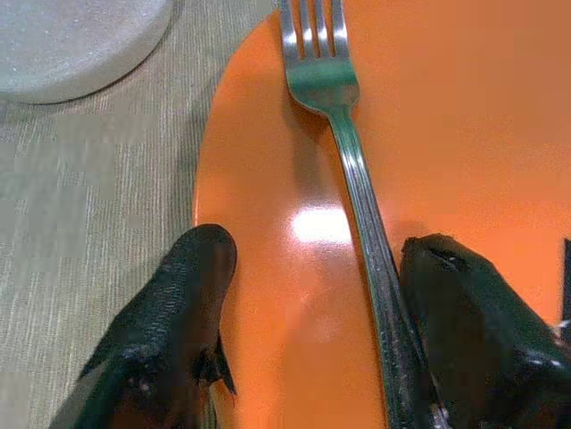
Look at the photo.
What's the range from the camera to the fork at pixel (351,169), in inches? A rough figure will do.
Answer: 4 in
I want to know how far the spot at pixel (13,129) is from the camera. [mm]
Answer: 142 mm
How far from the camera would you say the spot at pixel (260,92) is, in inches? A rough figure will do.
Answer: 5 in
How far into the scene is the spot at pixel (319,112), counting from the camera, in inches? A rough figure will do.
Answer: 5 in
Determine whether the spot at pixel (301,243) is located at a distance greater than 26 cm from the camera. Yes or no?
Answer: No
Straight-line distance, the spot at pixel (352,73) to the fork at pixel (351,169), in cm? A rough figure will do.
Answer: 4 cm
